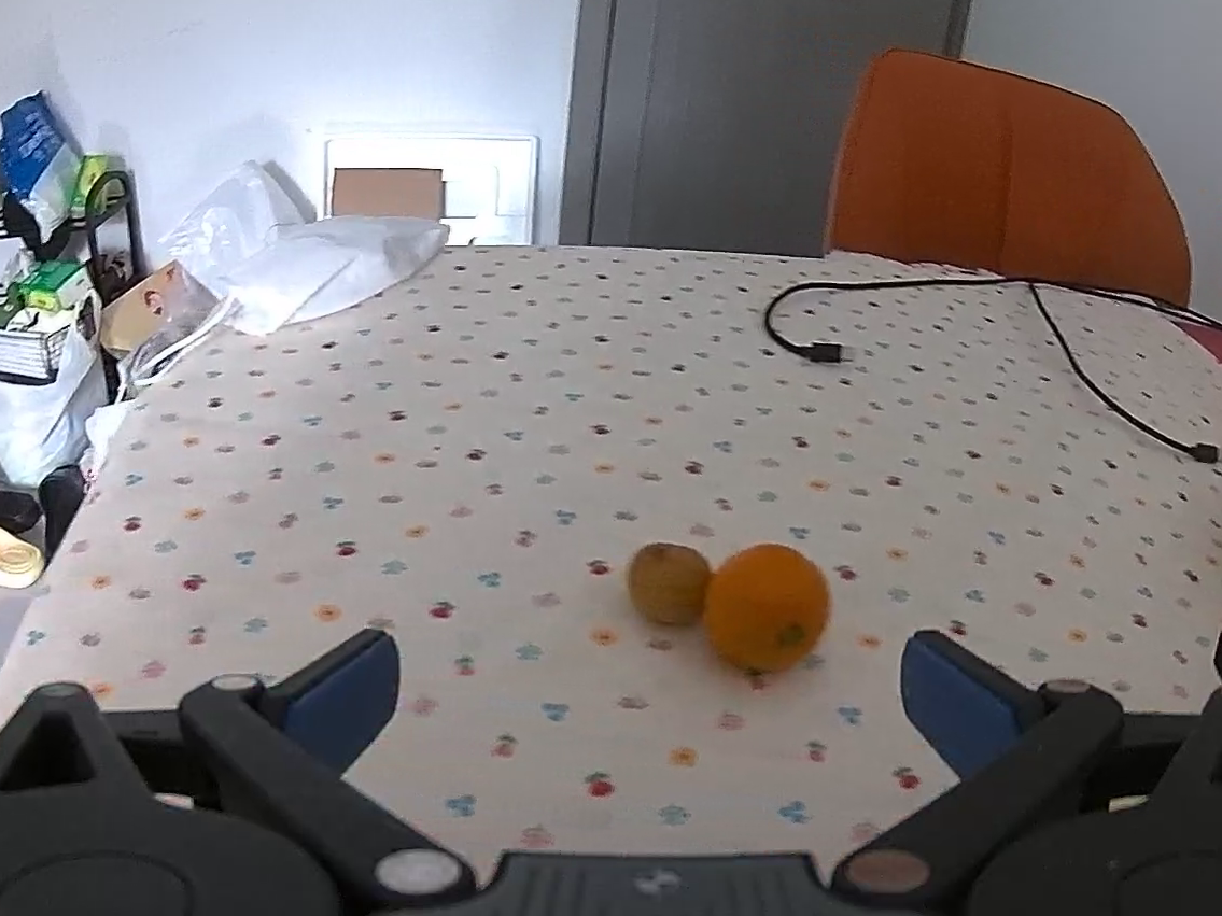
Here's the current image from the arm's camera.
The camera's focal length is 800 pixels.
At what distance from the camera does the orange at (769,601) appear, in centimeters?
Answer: Close to 23.0 cm.
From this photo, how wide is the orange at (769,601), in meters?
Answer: The orange at (769,601): about 0.038 m.
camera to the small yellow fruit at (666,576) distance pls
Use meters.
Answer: It's about 0.251 m away.
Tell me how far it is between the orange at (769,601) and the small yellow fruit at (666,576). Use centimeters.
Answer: Around 3.6 cm.
